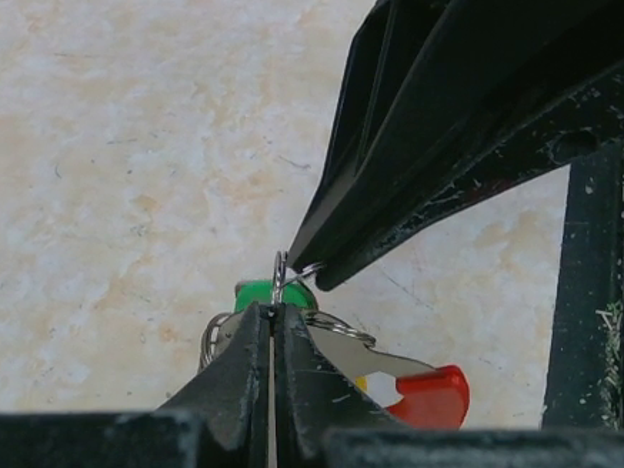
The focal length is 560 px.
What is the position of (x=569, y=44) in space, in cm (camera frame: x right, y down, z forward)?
(4.7, -3.4, 10.5)

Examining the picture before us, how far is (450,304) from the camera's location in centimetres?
33.5

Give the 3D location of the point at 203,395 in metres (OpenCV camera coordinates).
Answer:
(-0.017, 0.025, 0.084)

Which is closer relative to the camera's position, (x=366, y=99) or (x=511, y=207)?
(x=366, y=99)

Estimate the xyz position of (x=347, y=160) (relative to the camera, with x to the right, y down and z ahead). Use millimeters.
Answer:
(10, -21, 165)

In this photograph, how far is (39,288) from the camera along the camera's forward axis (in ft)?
1.14

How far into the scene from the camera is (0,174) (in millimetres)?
417

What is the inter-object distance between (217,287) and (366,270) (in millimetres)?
93

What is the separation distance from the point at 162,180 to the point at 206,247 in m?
0.08

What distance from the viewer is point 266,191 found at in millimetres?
399

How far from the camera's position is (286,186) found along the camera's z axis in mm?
401

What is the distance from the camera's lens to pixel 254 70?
1.632 ft

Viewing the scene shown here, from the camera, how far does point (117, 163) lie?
42.2cm

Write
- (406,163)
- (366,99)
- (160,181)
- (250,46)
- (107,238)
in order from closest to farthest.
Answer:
(406,163), (366,99), (107,238), (160,181), (250,46)

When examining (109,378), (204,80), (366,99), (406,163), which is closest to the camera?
(406,163)

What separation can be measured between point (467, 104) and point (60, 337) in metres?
0.29

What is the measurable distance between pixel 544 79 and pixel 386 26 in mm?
62

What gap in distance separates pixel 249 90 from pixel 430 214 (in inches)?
14.45

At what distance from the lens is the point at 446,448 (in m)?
0.03

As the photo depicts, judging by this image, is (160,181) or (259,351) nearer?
(259,351)

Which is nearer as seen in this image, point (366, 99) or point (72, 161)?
point (366, 99)

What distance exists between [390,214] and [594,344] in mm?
247

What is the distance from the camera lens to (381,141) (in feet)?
0.43
